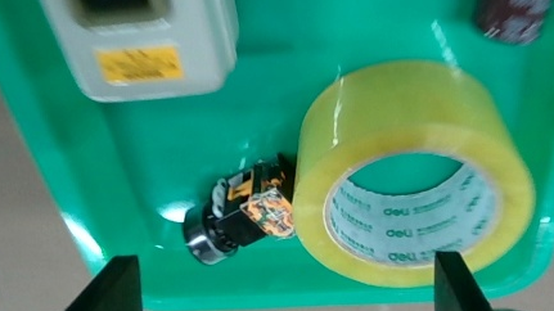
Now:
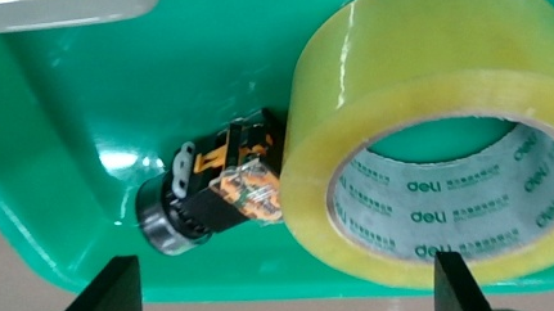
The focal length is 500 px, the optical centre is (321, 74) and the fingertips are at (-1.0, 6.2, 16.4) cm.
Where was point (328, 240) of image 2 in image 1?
[325, 246]
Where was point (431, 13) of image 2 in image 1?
[394, 84]
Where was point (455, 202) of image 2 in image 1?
[419, 222]
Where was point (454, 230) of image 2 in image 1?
[417, 242]
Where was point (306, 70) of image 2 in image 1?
[310, 124]
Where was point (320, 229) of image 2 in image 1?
[320, 236]
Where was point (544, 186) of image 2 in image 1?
[477, 207]
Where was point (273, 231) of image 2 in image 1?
[283, 248]
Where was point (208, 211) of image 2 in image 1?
[237, 229]
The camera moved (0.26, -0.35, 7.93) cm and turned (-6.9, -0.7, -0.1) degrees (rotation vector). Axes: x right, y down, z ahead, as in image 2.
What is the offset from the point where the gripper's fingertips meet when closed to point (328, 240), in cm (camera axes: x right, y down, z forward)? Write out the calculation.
Match in image 1: (325, 246)
Lens distortion: small
Without the rotation = (325, 246) rotated by (6.9, 0.7, 0.1) degrees = (331, 181)
Disparity in y = 181 - 240 = -59 px
Pixels from centre = 181 - 74 = 107 px
Depth = (focal length · move down - pixels from centre · move ahead) / disparity = (500 · (-0.35) - 107 · 7.93) / (-59) = (-175 - 848.51) / (-59) = -1023.51 / (-59) = 17.3 cm
Right of the camera = (x - centre x) · depth / focal length = (328 - 321) · 17.3 / 500 = 0.2 cm
Down from the camera = (y - centre y) · depth / focal length = (240 - 74) · 17.3 / 500 = 5.7 cm
From the fingertips = (right, down, depth) - fingertips = (0.2, 5.7, 17.3) - (-1.0, 6.2, 16.4) = (1.2, -0.5, 0.9) cm
Between the fingers? maybe
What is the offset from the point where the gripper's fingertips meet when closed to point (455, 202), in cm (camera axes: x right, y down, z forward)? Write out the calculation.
Match in image 1: (419, 222)
Lens distortion: small
Without the rotation = (419, 222) rotated by (6.9, 0.7, 0.1) degrees = (422, 159)
Disparity in y = 159 - 202 = -43 px
Pixels from centre = 159 - 74 = 85 px
Depth = (focal length · move down - pixels from centre · move ahead) / disparity = (500 · (-0.35) - 85 · 7.93) / (-43) = (-175 - 674.05) / (-43) = -849.05 / (-43) = 19.7 cm
Right of the camera = (x - centre x) · depth / focal length = (455 - 321) · 19.7 / 500 = 5.3 cm
Down from the camera = (y - centre y) · depth / focal length = (202 - 74) · 19.7 / 500 = 5.0 cm
From the fingertips = (right, down, depth) - fingertips = (5.3, 5.0, 19.7) - (-1.0, 6.2, 16.4) = (6.3, -1.2, 3.3) cm
Between the fingers? no
